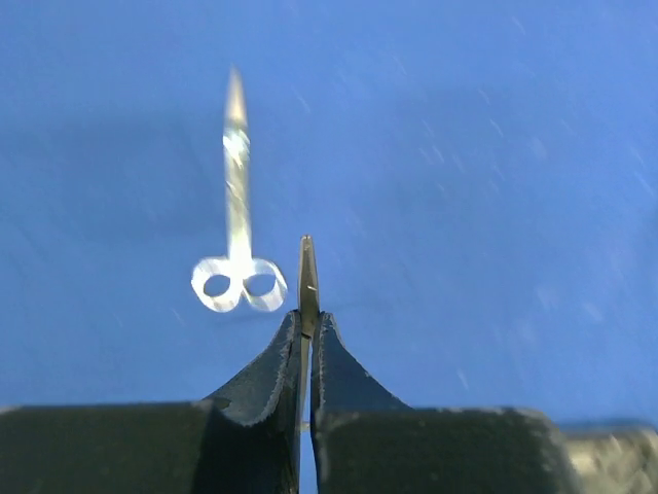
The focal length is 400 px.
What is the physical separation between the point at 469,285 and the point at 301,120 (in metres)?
0.146

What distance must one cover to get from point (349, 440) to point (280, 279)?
21.7 centimetres

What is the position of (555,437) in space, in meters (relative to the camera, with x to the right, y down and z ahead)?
(0.019, 0.016, 0.033)

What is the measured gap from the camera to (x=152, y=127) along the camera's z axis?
21.6 cm

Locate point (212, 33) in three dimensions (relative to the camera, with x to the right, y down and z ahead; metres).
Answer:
(-0.064, -0.113, 0.206)

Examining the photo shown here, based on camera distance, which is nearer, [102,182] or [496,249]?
[102,182]

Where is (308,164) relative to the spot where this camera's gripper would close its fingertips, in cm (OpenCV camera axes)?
(-0.7, -7.4, 8.1)

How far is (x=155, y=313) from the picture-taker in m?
0.244

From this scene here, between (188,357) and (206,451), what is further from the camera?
(188,357)

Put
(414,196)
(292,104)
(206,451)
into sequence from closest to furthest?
(206,451), (292,104), (414,196)

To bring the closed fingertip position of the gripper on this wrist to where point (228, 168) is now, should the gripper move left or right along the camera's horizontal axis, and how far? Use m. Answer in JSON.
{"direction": "left", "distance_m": 0.052}

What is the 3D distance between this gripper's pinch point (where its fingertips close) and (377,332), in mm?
123

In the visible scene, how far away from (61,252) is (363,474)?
0.256 metres

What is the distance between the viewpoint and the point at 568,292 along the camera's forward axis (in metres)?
0.267

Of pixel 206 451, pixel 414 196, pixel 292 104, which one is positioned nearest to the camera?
pixel 206 451

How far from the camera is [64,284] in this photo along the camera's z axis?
0.767 ft

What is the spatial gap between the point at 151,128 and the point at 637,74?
28.0 centimetres

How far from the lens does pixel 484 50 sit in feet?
0.725

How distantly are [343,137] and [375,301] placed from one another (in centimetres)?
10.3

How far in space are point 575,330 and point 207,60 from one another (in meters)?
0.289

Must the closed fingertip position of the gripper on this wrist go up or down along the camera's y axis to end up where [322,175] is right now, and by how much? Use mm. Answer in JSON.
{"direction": "up", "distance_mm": 68}

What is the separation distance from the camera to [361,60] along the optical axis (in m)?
0.217

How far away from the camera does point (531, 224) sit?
0.826 ft

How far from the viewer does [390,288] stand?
255mm

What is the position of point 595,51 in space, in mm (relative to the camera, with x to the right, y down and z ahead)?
(149, -113, 226)

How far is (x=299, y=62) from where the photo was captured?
214mm

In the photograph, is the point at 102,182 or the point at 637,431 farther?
the point at 637,431
